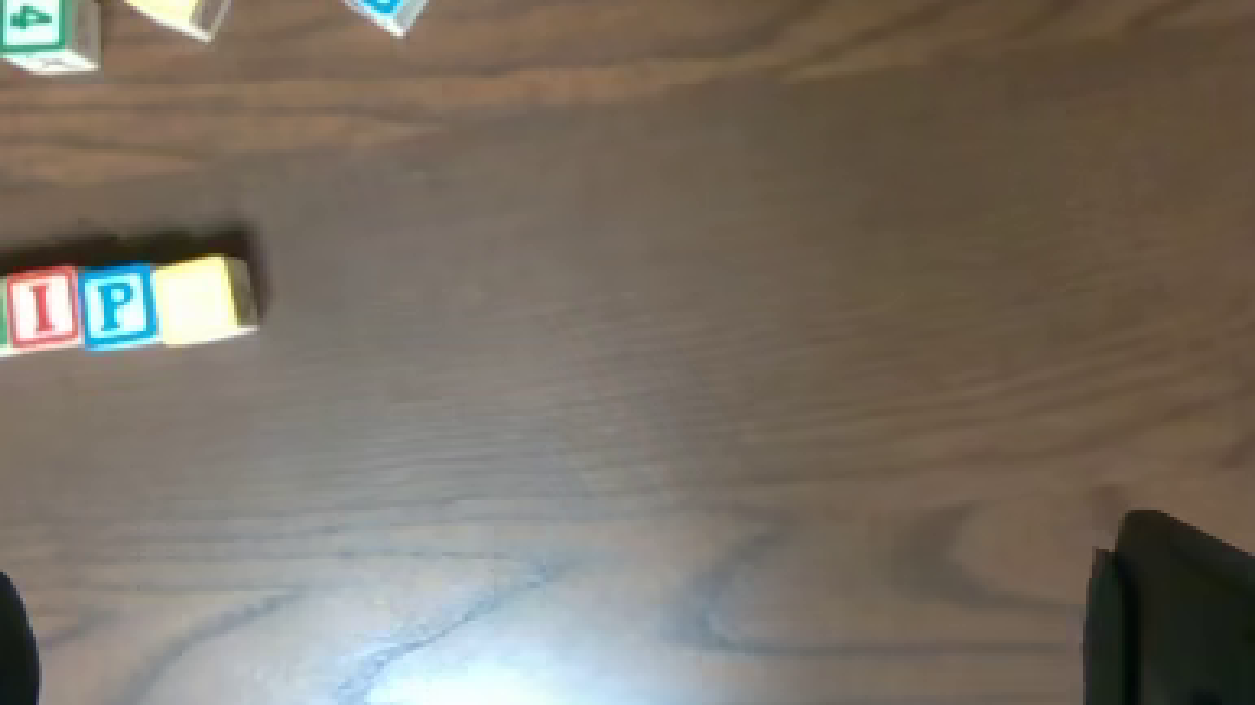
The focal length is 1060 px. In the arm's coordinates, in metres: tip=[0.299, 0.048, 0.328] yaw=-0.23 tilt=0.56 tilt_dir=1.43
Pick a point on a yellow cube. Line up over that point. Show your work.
Yellow cube: pixel (203, 287)
Spot straight below the gripper: (581, 443)
Gap right in the image ≈ -0.148 m
Gap up in the image ≈ 0.060 m
Image right, in the arm's axes = (cos(yaw), sin(yaw)) = (cos(-0.23), sin(-0.23)) = (0.974, -0.228)
Image up, in the arm's axes = (-sin(yaw), cos(yaw)) = (0.228, 0.974)
Move = gap right · image right + gap up · image up = -0.148 · (0.974, -0.228) + 0.060 · (0.228, 0.974) = (-0.130, 0.092) m
New position = tip + move = (0.299, 0.048) + (-0.130, 0.092) = (0.169, 0.140) m
Distance to move = √((-0.130)² + 0.092²) = 0.159 m
Lined up before the move (within 0.02 m)? 0.159 ≥ 0.02, so no
